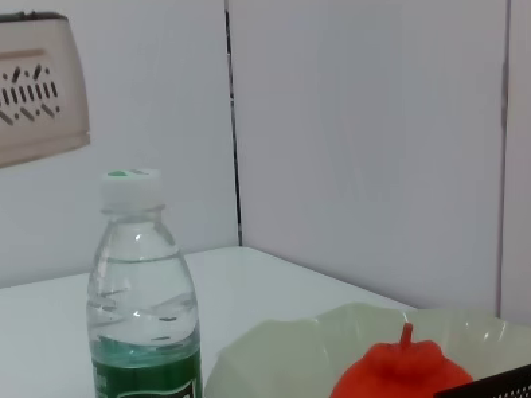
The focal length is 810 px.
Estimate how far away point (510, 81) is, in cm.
61.8
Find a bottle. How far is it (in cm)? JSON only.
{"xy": [143, 305], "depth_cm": 41.6}
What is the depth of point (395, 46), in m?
0.719
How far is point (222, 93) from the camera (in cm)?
96.6
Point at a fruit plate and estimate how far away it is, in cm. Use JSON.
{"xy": [274, 377], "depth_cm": 52.2}
